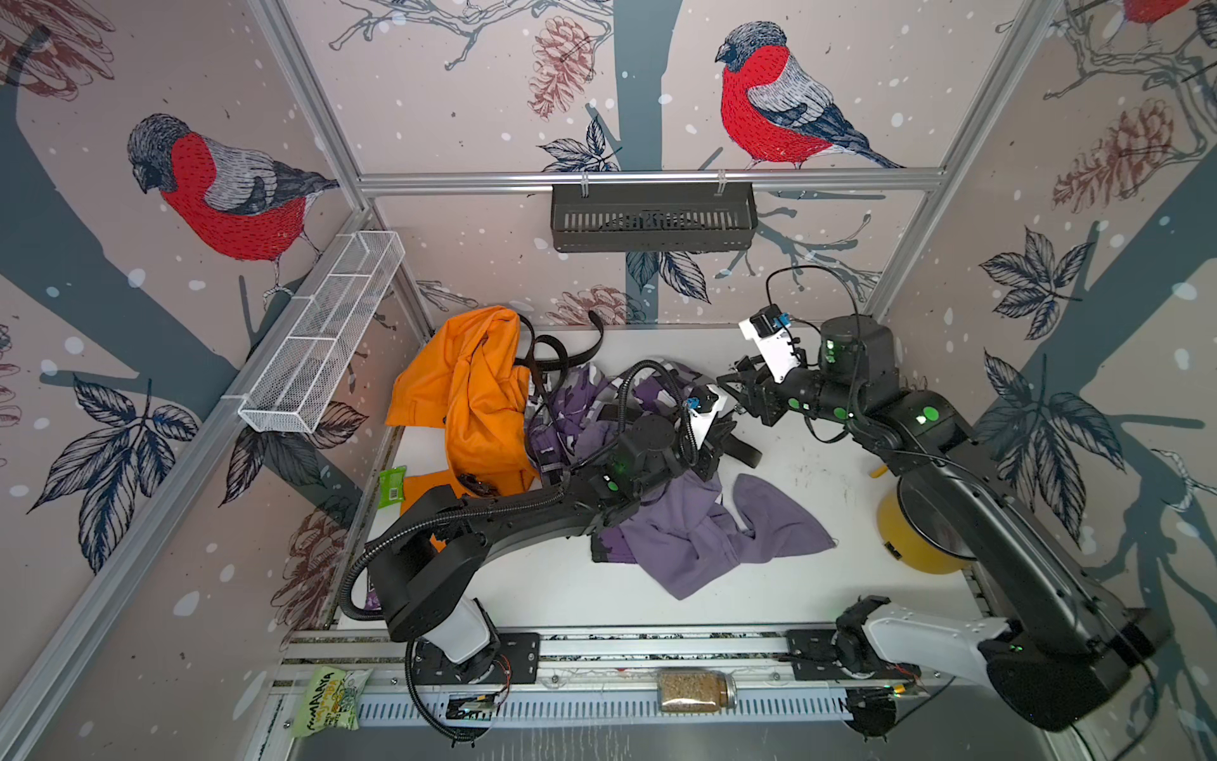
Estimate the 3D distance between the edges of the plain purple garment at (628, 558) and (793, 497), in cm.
34.9
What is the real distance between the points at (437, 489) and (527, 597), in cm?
44.9
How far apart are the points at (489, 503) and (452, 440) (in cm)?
47.5
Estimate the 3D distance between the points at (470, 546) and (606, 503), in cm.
19.7
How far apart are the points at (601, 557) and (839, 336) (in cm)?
58.6
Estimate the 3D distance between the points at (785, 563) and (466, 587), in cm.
62.5
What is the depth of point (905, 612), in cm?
61.5
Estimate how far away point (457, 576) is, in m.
0.423
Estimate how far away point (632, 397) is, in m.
0.999
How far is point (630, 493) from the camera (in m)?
0.626
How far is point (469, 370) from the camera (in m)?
0.982
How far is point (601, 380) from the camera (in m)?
1.033
